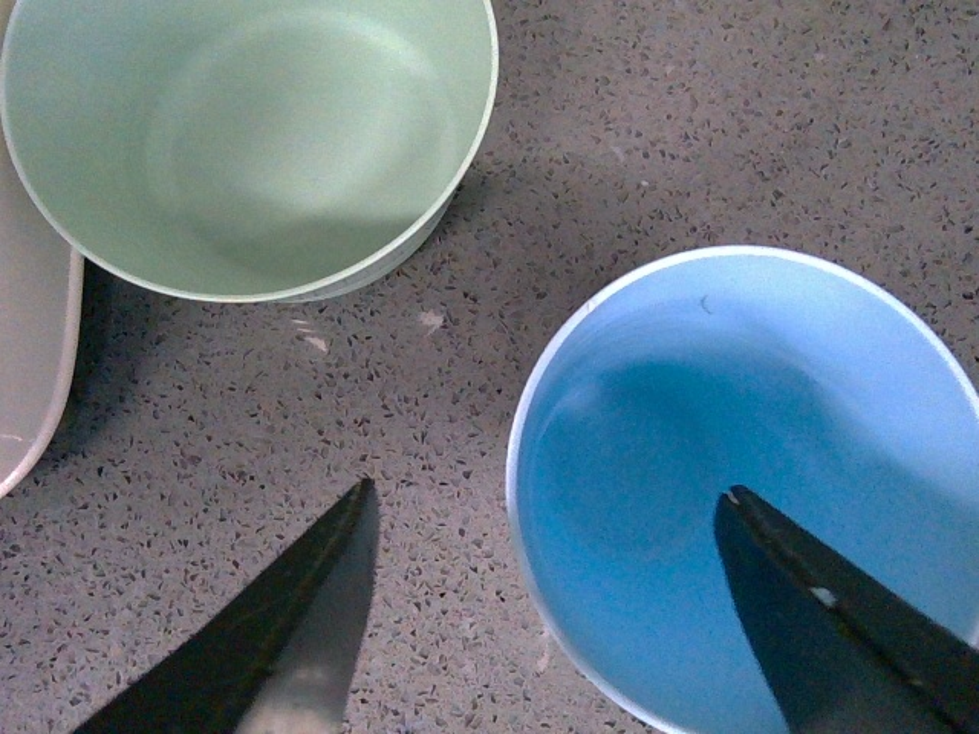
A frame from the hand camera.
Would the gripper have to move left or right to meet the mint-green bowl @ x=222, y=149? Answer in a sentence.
With respect to the fingers, the mint-green bowl is located on the left.
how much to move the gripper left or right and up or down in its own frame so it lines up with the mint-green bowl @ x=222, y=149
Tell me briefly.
The gripper should go 9.1 cm left and 3.6 cm up.
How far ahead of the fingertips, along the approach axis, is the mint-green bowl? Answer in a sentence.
To be level with the mint-green bowl, the gripper must still advance 12.0 cm.
